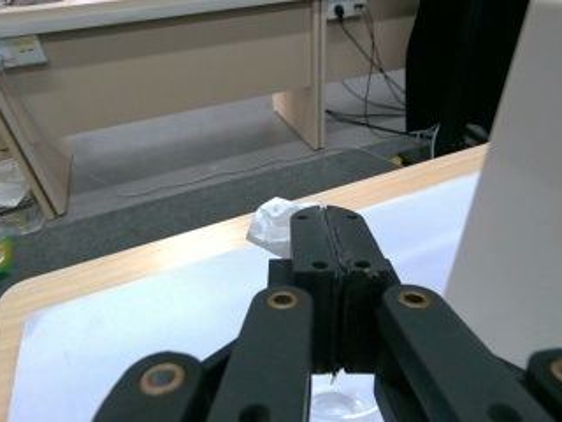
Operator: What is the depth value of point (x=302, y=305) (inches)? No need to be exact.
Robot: Approx. 3 in
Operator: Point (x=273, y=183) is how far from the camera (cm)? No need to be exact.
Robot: Approx. 164 cm
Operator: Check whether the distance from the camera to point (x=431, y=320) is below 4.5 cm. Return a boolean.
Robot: False
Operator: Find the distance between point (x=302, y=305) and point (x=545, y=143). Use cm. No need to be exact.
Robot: Approx. 13 cm
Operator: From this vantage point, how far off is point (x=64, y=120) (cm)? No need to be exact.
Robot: Approx. 139 cm
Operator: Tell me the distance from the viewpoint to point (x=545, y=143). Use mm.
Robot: Approx. 141 mm
